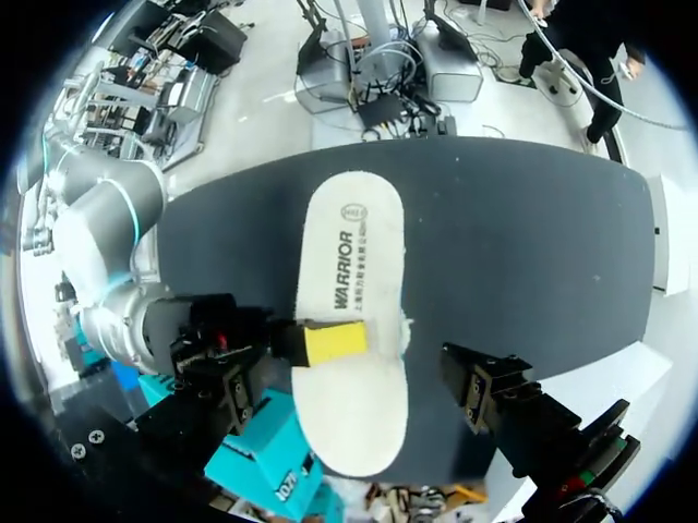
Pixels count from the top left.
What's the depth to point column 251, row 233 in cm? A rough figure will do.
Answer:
roughly 35 cm
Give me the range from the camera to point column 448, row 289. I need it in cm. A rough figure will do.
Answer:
roughly 28 cm
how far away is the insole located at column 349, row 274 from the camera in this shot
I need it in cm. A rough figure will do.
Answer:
roughly 15 cm
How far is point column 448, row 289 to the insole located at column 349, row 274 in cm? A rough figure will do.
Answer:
roughly 19 cm
